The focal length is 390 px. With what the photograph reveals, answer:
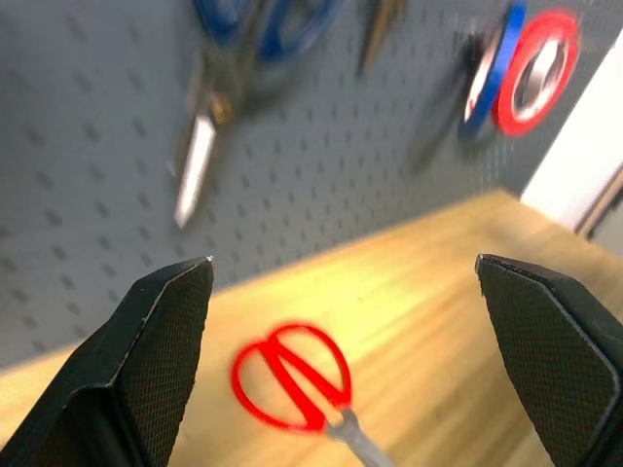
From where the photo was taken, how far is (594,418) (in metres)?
0.062

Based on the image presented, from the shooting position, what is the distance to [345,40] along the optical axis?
0.834ft

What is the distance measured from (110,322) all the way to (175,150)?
17.8 cm

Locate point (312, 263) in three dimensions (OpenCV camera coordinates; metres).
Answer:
(0.004, 0.025, 0.386)

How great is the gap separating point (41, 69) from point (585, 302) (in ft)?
0.700

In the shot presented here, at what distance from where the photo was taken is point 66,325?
260mm

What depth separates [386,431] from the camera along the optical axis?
0.883ft

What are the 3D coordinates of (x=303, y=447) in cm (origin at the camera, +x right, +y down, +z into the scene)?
(-0.4, 13.6, 24.8)

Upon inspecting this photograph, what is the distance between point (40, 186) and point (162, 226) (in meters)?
0.075

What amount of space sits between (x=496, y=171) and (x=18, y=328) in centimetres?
59.6

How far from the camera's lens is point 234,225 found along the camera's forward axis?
0.981ft

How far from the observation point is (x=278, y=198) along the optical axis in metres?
0.313

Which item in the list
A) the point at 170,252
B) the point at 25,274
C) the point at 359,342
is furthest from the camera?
the point at 359,342

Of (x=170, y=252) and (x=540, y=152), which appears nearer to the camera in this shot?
(x=170, y=252)

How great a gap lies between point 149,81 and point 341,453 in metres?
0.252

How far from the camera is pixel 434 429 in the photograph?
0.278m

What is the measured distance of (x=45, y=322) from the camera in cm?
24.9

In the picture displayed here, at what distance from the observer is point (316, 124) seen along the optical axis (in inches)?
11.31

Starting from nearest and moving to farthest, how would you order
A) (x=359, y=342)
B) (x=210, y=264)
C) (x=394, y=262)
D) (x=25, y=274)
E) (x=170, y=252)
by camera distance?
(x=210, y=264)
(x=25, y=274)
(x=170, y=252)
(x=359, y=342)
(x=394, y=262)

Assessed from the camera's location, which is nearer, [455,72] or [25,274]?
[25,274]

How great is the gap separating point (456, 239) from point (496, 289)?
0.403 m

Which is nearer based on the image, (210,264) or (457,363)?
(210,264)

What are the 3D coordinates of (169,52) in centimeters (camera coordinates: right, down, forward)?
(-7.0, -9.5, 19.2)
